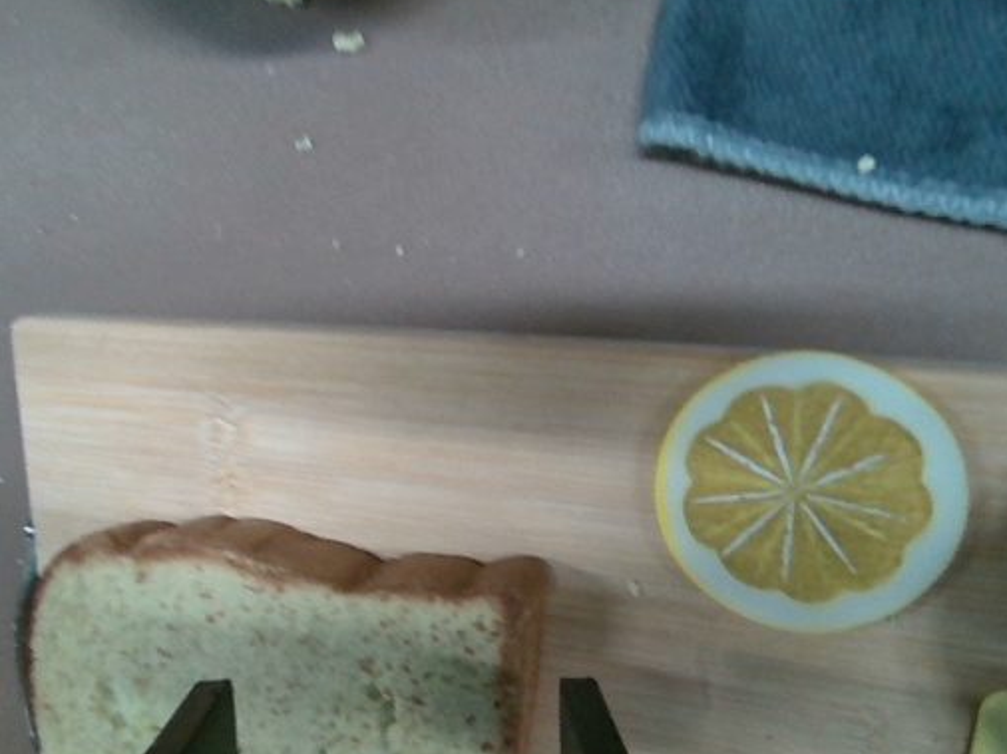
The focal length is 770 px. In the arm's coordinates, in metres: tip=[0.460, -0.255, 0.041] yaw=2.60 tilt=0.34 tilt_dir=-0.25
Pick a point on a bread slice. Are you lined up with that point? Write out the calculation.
Bread slice: pixel (385, 673)
Spot straight below the gripper: (417, 678)
Gap right in the picture ~ -0.008 m
Gap up in the picture ~ 0.000 m
Picture right, in the arm's axes = (cos(yaw), sin(yaw)) = (cos(2.60), sin(2.60)) = (-0.857, 0.516)
Picture up, in the arm's axes = (-sin(yaw), cos(yaw)) = (-0.516, -0.857)
Move = gap right * picture right + gap up * picture up = -0.008 * (-0.857, 0.516) + 0.000 * (-0.516, -0.857) = (0.007, -0.004) m
Goal = tip + move = (0.460, -0.255) + (0.007, -0.004) = (0.467, -0.259) m
Distance to move = sqrt(0.007**2 + (-0.004)**2) = 0.008 m
Lined up (within 0.02 m)? 0.008 < 0.02, so yes
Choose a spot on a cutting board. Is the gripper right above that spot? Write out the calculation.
Cutting board: pixel (389, 442)
Spot straight below the gripper: (417, 678)
Gap right in the picture ~ -0.013 m
Gap up in the picture ~ 0.049 m
Picture right, in the arm's axes = (cos(yaw), sin(yaw)) = (cos(2.60), sin(2.60)) = (-0.857, 0.516)
Picture up, in the arm's axes = (-sin(yaw), cos(yaw)) = (-0.516, -0.857)
Move = gap right * picture right + gap up * picture up = -0.013 * (-0.857, 0.516) + 0.049 * (-0.516, -0.857) = (-0.014, -0.049) m
Goal = tip + move = (0.460, -0.255) + (-0.014, -0.049) = (0.446, -0.304) m
Distance to move = sqrt((-0.014)**2 + (-0.049)**2) = 0.051 m
Lined up (within 0.02 m)? 0.051 >= 0.02, so no
